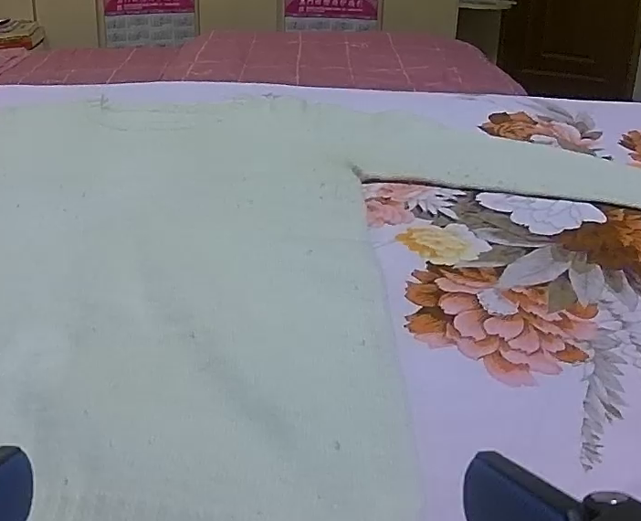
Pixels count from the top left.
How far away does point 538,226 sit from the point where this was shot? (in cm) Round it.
49 centimetres
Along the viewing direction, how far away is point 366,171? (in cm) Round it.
56 centimetres
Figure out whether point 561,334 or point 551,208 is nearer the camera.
Point 561,334
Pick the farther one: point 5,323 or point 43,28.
Point 43,28
